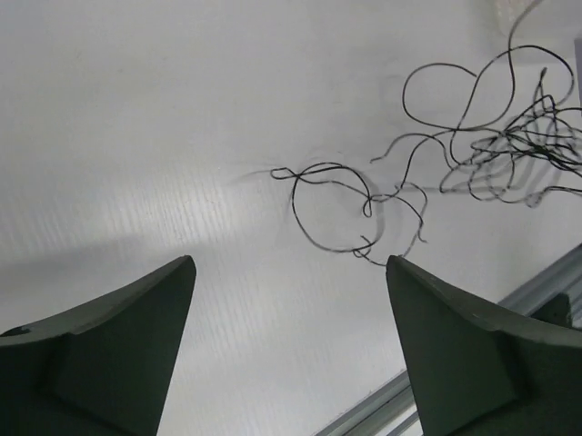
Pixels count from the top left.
Input: Taking depth into account, what's the distance between the spot at (x=255, y=280) and the spot at (x=500, y=19)? Roughly is fine.
Output: 45 centimetres
Input: distance camera the spot at (x=528, y=17)
Roughly is fine.
Output: 47 centimetres
Input: Need to know the nearer one: the spot at (x=255, y=280) or the spot at (x=156, y=316).
Output: the spot at (x=156, y=316)
Input: What's farther from the viewpoint: the spot at (x=68, y=196) or the spot at (x=412, y=377)?
Output: the spot at (x=68, y=196)
Input: how about the spot at (x=500, y=19), is it farther than 70 centimetres from the camera
(yes/no)
Output: no
Input: How far does the spot at (x=192, y=290) lie from the point of view of this shot? Roughly is fine.
Output: 15 centimetres
